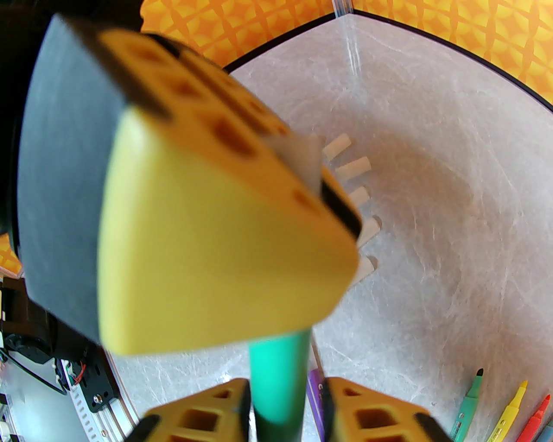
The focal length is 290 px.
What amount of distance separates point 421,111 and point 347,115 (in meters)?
0.10

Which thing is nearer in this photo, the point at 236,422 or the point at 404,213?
the point at 236,422

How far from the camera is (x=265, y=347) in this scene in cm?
6.7

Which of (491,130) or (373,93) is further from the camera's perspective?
(373,93)

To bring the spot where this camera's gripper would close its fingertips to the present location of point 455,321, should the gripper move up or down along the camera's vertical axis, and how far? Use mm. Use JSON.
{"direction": "down", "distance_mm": 24}

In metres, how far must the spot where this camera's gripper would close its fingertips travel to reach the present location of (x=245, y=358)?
0.17

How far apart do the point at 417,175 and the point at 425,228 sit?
62mm

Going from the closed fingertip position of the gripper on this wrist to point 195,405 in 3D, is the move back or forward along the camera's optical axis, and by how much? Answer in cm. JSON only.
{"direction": "back", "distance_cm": 2.2}

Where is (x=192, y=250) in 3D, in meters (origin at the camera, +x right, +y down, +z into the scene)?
(-0.010, 0.002, 0.034)

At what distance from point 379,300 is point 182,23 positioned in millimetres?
534

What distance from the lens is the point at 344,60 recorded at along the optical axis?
15.86 inches

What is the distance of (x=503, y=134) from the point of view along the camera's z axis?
267mm

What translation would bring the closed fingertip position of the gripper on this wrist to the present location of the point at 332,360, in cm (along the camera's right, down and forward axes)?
(4.3, 5.6, 13.8)

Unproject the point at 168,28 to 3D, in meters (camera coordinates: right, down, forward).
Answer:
(-0.196, -0.373, 0.379)

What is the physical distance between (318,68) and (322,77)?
0.03 metres

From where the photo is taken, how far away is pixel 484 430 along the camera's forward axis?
0.15 meters

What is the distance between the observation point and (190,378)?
0.25 meters

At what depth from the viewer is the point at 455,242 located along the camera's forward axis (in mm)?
238

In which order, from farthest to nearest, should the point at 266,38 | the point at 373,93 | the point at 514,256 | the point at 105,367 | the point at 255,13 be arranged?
the point at 266,38
the point at 255,13
the point at 373,93
the point at 105,367
the point at 514,256

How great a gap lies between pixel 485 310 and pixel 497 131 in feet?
0.78

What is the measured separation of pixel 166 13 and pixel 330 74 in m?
0.31

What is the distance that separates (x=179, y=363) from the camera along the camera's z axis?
0.860 feet

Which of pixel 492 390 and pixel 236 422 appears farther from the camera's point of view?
pixel 492 390

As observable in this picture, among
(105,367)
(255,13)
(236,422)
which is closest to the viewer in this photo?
(236,422)

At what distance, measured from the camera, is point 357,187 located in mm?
293

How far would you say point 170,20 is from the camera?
1.212ft

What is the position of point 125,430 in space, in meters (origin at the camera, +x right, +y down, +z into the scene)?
(-0.179, 0.226, 0.240)
